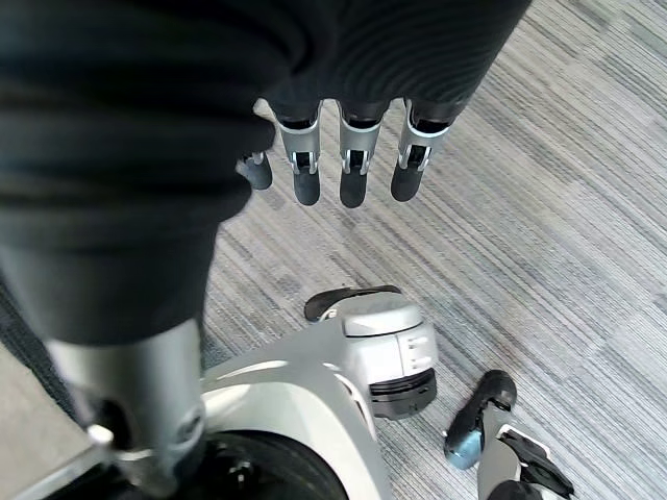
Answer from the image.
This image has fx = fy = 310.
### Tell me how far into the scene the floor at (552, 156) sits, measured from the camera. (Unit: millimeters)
607 mm.

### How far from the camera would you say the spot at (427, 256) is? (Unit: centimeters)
59.7 cm.

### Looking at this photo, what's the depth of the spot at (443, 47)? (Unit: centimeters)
6.8 cm.

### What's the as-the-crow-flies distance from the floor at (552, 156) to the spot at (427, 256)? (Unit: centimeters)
31.3 cm.

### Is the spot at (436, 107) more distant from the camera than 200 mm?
No.

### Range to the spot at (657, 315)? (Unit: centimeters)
57.1 cm.

